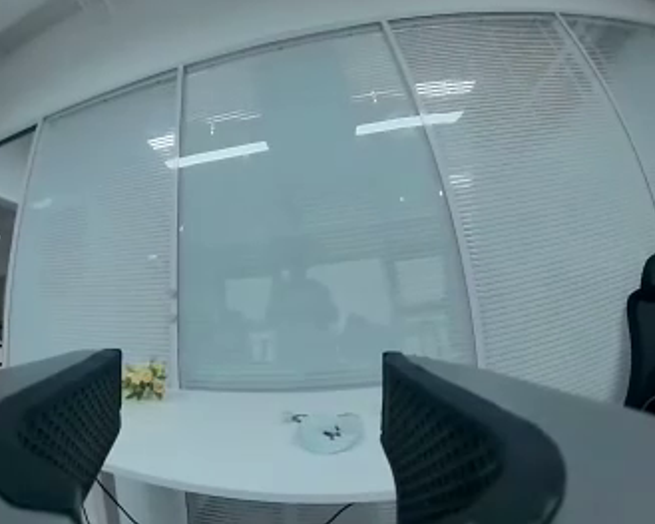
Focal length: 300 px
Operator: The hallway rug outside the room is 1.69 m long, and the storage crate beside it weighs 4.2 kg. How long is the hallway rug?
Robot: 1.69 m
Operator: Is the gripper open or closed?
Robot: It's open.
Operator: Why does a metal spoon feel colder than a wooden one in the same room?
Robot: Metal conducts heat away from your hand faster than wood does.
Operator: Distance of the point near x=327, y=435 from the lens? (in centimeters) Just the number.
Robot: 59.3
Operator: How far is pixel x=295, y=144 from me, looking through this camera? (in centimeters) Just the number.
Robot: 116.8
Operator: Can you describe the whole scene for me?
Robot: A white table with a rounded edge stands in front of tall glass panels with pale blinds behind them, in what looks like an office. A bunch of yellow flowers and a pale, flat item with dark marks are on the table, and part of a black chair shows at the right. Two dark gripper fingers with textured pads reach in from the bottom corners.
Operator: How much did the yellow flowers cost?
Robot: The photo can't show what the flowers cost.
